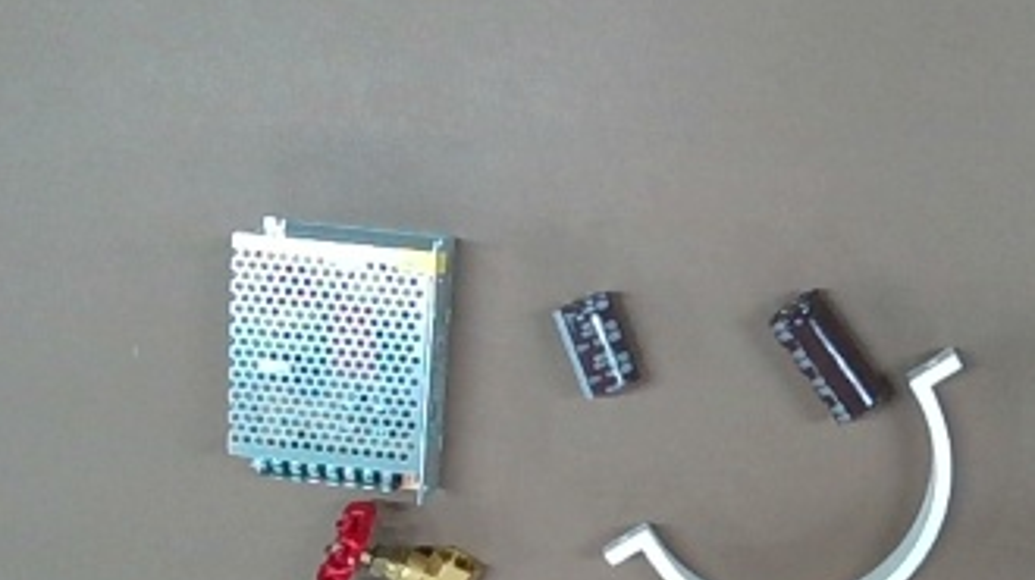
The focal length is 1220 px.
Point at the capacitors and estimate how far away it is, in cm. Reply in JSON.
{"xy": [597, 340], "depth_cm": 58.6}
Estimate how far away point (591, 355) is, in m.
0.586
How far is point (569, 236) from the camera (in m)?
0.601
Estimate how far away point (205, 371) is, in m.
0.625
